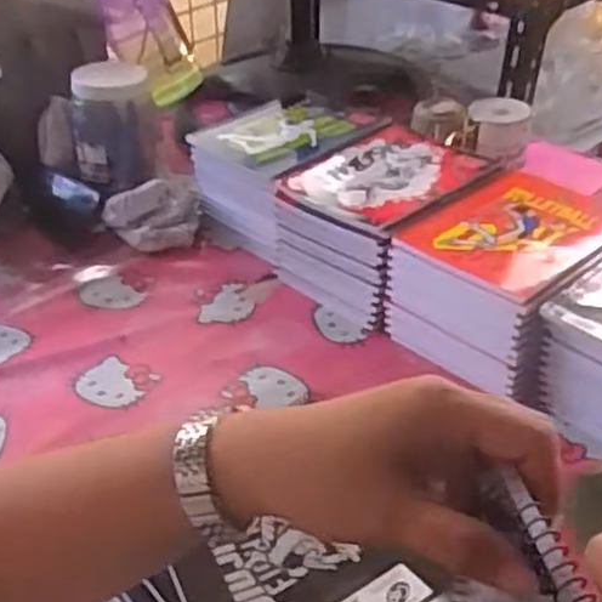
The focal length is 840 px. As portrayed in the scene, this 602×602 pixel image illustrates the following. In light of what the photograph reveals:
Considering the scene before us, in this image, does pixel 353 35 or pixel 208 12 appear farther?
pixel 353 35

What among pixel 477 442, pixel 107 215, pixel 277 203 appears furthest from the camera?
pixel 107 215

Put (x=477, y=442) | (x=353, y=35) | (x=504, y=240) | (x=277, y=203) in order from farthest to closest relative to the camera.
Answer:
(x=353, y=35), (x=277, y=203), (x=504, y=240), (x=477, y=442)

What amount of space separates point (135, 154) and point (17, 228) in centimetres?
18.4

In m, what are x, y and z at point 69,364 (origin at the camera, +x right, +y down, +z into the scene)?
(-0.238, 0.065, 0.849)

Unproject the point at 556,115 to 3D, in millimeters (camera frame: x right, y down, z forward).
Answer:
(411, -296, 1439)

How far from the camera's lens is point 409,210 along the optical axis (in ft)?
2.839

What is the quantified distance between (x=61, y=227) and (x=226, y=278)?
0.259m

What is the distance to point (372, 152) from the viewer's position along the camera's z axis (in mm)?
970

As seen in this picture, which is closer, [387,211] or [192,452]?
[192,452]

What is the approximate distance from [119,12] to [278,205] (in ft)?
1.735

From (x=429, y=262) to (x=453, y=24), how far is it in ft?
3.787

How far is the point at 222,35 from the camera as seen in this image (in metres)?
1.519

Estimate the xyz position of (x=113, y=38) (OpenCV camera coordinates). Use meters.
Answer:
(-0.285, -0.394, 1.298)

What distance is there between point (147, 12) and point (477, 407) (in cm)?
109.4

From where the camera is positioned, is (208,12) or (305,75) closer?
(305,75)

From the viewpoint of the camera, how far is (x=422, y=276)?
81.4 centimetres

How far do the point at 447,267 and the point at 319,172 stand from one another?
8.82 inches

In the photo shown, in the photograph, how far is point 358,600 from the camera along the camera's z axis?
0.433 metres

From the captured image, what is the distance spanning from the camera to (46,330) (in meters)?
0.898

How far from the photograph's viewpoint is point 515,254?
797 millimetres

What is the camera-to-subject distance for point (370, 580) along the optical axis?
44.4 centimetres

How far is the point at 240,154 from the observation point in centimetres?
99.5
